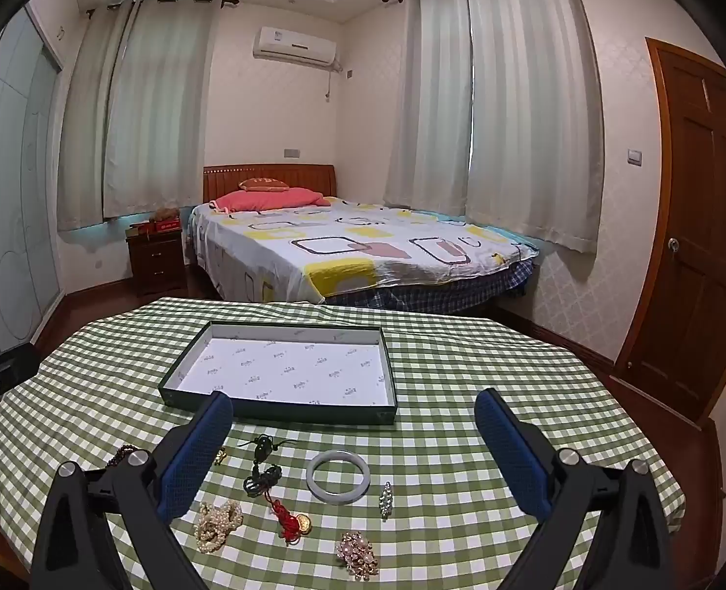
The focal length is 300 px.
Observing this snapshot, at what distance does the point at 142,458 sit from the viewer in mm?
57

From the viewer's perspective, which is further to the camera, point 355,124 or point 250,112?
point 355,124

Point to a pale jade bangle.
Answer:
(339, 477)

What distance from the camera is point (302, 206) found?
2348 millimetres

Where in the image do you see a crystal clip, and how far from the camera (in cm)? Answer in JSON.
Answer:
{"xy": [385, 499], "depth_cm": 25.0}

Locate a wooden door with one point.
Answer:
[697,250]

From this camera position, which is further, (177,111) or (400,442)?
(177,111)

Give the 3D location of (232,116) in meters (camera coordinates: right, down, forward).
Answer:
(-1.160, -1.651, 2.189)

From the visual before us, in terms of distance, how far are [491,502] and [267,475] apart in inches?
9.61

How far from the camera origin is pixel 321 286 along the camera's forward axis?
766 millimetres

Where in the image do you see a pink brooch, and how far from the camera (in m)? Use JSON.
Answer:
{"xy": [358, 556], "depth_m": 0.184}

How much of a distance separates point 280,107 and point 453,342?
2862 mm

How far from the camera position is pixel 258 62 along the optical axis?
2.091m

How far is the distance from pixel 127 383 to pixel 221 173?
7.959 ft

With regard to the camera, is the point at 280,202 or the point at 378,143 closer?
the point at 280,202

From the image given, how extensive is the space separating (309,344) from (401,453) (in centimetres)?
27.4

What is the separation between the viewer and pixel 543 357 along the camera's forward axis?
1.751 ft

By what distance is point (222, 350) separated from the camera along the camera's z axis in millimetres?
490

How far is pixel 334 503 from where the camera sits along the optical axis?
0.813 feet

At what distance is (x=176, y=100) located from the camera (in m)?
1.728

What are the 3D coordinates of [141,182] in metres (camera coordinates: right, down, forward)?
(-1.771, -0.949, 1.809)

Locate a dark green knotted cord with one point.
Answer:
(272,468)
